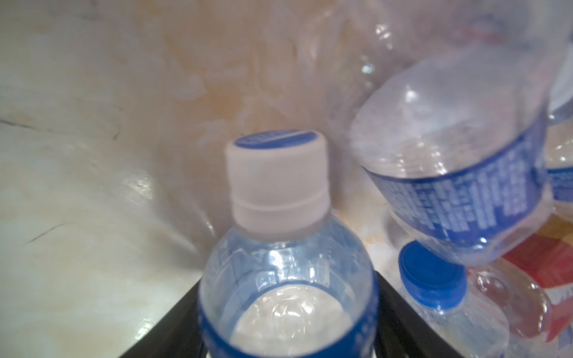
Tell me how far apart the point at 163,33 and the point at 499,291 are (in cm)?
24.5

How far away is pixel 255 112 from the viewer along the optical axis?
8.5 cm

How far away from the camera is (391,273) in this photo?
0.511ft

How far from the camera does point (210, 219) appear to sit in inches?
3.73

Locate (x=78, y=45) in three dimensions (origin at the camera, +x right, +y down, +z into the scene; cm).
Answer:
(-6.6, -3.6, 6.2)

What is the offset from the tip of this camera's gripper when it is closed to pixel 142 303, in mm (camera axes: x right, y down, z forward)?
(-71, 10, 3)

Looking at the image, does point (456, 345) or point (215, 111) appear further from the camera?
point (456, 345)

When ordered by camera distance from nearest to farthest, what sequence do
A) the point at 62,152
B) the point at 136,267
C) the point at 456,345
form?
the point at 62,152
the point at 136,267
the point at 456,345

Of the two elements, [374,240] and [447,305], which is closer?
[447,305]

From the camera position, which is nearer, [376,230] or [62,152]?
[62,152]

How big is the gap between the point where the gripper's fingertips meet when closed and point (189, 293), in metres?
0.042

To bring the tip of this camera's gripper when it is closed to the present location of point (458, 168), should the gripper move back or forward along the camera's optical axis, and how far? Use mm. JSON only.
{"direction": "back", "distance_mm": 39}

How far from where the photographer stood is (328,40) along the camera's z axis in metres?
0.084

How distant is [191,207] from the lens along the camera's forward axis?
0.090m

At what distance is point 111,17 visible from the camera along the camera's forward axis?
0.062 m

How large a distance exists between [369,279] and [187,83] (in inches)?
4.02

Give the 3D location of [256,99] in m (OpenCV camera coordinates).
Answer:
(-0.014, -0.028, 0.083)

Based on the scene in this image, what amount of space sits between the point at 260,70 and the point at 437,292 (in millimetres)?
135

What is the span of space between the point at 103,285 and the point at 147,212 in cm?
3.9

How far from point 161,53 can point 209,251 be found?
0.268 ft

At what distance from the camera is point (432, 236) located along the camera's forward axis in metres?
0.084

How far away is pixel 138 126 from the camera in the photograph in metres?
0.074

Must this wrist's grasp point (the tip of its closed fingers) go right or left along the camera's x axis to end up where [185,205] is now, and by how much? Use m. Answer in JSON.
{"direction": "left", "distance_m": 0.046}

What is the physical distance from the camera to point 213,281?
3.17 inches

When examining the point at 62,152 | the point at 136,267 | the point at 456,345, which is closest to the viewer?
the point at 62,152

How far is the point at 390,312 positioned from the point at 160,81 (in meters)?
0.114

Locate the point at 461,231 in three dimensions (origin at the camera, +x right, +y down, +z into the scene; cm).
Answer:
(6.3, 2.1, 7.3)
